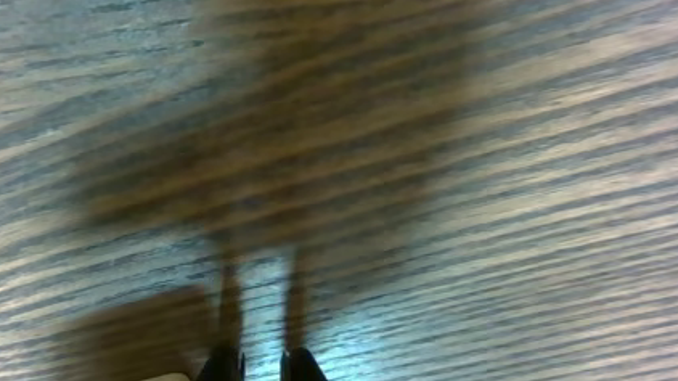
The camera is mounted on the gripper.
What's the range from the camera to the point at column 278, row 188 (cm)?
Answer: About 8.4 cm.
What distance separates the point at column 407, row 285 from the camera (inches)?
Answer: About 3.7 in.
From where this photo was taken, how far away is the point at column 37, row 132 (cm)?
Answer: About 7.5 cm.
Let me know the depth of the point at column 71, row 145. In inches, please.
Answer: About 3.0 in.
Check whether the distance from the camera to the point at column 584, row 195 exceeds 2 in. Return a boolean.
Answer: True
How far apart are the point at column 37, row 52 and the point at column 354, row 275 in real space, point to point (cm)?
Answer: About 6.2 cm.
